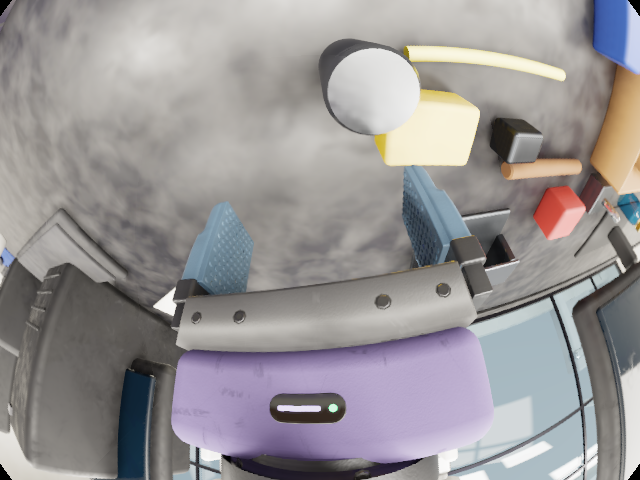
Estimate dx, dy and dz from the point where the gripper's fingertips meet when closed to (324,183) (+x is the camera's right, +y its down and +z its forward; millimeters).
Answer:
(5, -35, 84)

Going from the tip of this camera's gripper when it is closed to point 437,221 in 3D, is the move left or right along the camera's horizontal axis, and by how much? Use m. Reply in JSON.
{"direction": "right", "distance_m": 0.046}

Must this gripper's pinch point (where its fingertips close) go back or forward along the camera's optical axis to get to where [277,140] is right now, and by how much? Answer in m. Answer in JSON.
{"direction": "forward", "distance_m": 0.048}

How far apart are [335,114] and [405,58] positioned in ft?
0.13

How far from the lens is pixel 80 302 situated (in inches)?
10.63

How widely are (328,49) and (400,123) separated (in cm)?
6.9

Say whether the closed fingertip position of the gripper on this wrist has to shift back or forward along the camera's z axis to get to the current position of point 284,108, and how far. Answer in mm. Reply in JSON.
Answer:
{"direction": "forward", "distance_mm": 27}

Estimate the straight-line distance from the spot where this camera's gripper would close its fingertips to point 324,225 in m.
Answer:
0.13

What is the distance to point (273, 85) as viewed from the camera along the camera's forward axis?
0.14m

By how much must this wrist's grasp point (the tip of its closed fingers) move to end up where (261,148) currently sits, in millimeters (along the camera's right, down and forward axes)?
(-48, -59, 53)

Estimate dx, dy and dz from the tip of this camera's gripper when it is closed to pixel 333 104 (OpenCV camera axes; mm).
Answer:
(6, -39, -43)

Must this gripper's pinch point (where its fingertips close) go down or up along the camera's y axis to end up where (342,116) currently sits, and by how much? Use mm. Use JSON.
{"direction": "up", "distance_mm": 35}

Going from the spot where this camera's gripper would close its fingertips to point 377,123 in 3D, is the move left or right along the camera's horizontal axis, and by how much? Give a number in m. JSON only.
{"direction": "right", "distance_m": 0.026}

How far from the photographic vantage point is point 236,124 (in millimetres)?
164

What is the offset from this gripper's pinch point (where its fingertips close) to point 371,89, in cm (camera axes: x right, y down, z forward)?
(2.2, -4.4, -4.8)

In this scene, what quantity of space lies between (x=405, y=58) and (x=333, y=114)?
0.132 ft

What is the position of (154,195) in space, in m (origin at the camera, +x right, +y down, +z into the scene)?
(-0.181, -0.049, 0.211)

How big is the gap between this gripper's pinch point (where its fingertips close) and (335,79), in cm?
6.9

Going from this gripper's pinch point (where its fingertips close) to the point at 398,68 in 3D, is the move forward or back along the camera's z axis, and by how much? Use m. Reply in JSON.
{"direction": "back", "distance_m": 0.056}

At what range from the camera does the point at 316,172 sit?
0.672ft
